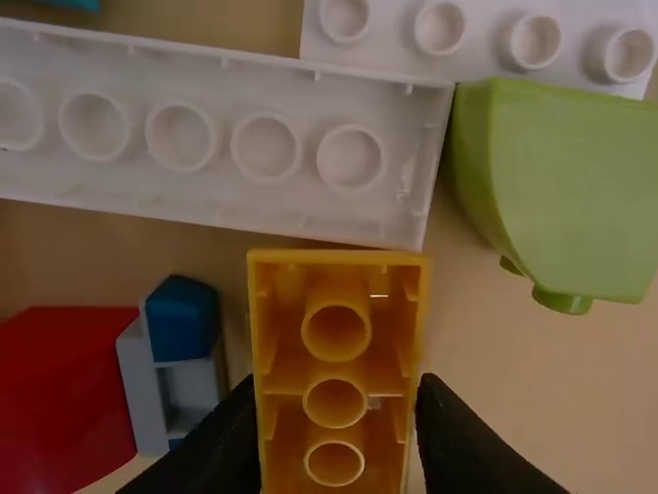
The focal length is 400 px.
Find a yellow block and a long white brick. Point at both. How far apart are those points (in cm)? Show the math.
Yellow block: at (336, 382), depth ≈ 8.7 cm
Long white brick: at (217, 197), depth ≈ 8.1 cm
Offset across the image ≈ 4.6 cm
Depth offset = 8.7 − 8.1 = 0.6 cm
Total distance = √(offset across the image² + depth offset²) = √(4.6² + 0.6²) = 4.6 cm
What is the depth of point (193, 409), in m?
0.09
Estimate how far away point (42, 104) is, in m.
0.07
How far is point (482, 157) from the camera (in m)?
0.06
